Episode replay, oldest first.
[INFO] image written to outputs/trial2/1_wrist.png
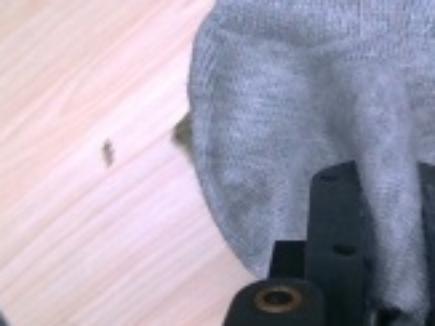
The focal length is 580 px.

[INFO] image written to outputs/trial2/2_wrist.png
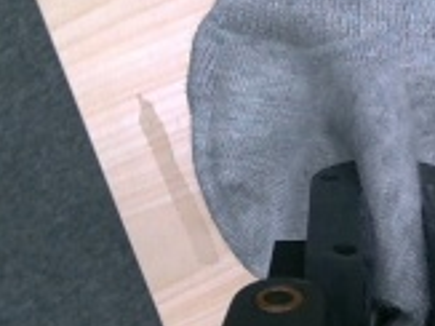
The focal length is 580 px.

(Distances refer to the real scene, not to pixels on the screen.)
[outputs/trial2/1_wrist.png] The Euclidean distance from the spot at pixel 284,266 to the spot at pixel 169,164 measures 27.0 centimeters.
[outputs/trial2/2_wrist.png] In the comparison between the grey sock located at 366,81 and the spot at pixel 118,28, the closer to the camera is the grey sock located at 366,81.
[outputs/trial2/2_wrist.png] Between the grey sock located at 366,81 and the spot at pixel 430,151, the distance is 3.1 centimeters.
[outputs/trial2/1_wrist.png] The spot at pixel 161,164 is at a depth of 36.1 centimeters.
